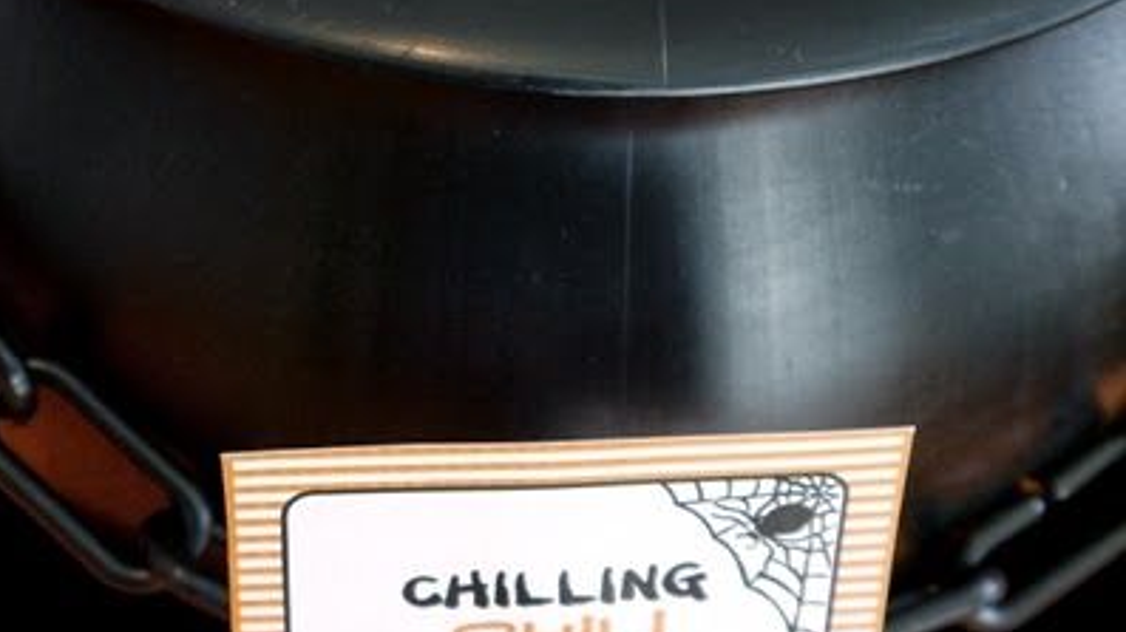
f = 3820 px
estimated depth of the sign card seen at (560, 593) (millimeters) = 403
